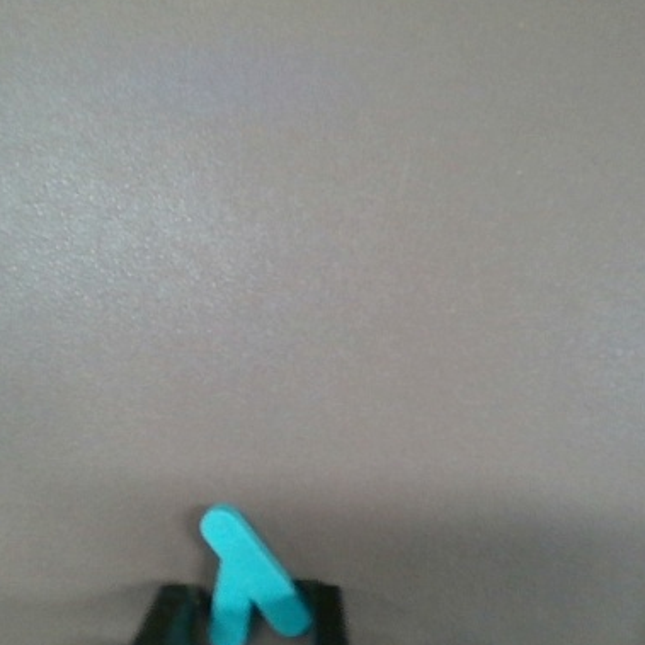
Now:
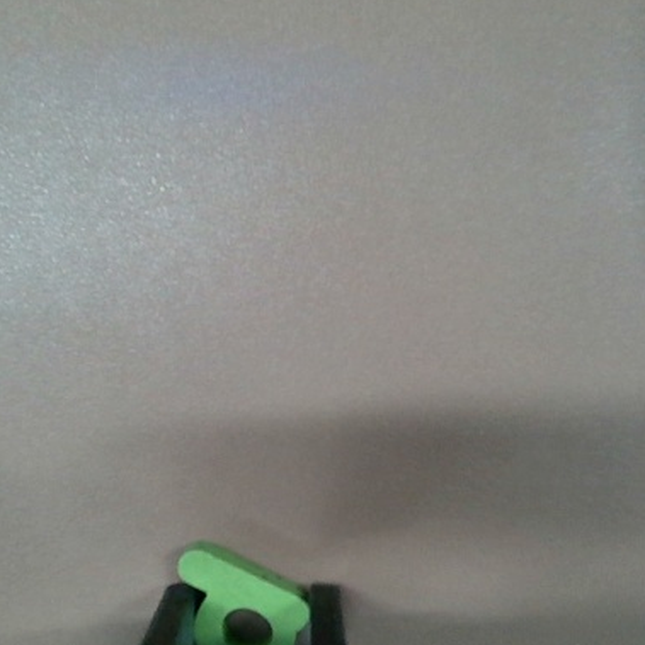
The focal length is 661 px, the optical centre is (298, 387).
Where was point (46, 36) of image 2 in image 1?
[139, 428]
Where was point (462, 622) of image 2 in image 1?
out of view
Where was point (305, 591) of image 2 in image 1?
on the gripper
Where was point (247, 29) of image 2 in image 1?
[320, 481]
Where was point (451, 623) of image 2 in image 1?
out of view
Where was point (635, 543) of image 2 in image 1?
out of view
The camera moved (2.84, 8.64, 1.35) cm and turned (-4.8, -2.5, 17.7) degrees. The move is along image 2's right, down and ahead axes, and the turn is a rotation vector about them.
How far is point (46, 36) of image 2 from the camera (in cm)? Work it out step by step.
Same point in image 1: (139, 428)
Lens distortion: small
With the camera's turn undone = (139, 428) rotated by (4.8, 2.5, -17.7) degrees = (181, 415)
Disparity in y = 415 - 36 = 379 px
Pixels from centre = 415 - 387 = 28 px
Depth = (focal length · move down - pixels from centre · move ahead) / disparity = (661 · 8.64 - 28 · 1.35) / 379 = (5711.04 - 37.8) / 379 = 5673.24 / 379 = 15.0 cm
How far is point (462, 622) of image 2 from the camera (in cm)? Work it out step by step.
Same point in image 1: out of view, so can't triangulate
Depth ≈ 15.9 cm
